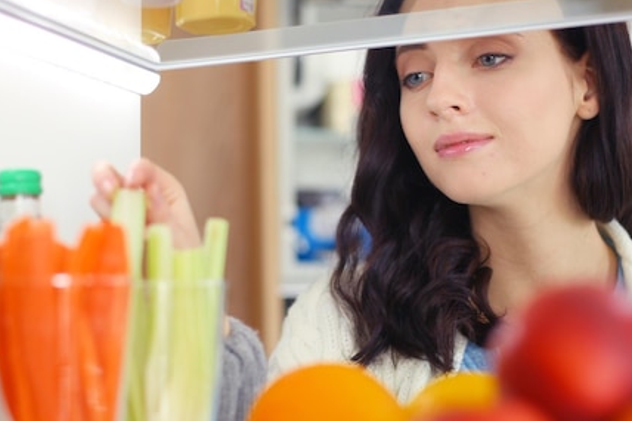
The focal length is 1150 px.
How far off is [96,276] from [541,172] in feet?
3.91

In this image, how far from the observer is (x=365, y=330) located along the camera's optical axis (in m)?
1.80

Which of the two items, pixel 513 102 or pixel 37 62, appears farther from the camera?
pixel 513 102

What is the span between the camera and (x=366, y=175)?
6.18ft

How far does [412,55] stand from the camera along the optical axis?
5.41 ft

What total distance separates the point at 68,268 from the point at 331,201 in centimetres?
267

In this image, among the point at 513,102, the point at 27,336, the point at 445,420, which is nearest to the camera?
the point at 445,420

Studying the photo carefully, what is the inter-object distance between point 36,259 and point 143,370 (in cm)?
10

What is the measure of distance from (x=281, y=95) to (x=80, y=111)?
2.28m

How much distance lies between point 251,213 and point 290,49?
2299 millimetres

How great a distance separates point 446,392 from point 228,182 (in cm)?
243

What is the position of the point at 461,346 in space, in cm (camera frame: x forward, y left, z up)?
(176, -22, -21)

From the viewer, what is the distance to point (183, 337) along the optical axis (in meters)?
0.70

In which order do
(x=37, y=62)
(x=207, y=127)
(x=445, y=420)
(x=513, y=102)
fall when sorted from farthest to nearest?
1. (x=207, y=127)
2. (x=513, y=102)
3. (x=37, y=62)
4. (x=445, y=420)

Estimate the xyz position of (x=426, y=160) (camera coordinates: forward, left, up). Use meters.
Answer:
(1.65, -0.16, 0.07)

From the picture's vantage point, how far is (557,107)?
168 cm

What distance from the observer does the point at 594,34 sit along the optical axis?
5.70ft

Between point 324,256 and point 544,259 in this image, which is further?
point 324,256

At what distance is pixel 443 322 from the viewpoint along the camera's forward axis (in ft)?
5.75

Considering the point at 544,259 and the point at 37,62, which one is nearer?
the point at 37,62

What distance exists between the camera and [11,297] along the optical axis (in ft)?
2.17

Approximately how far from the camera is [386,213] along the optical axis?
6.20ft

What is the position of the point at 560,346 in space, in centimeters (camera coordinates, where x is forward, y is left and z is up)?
(52, -11, -6)
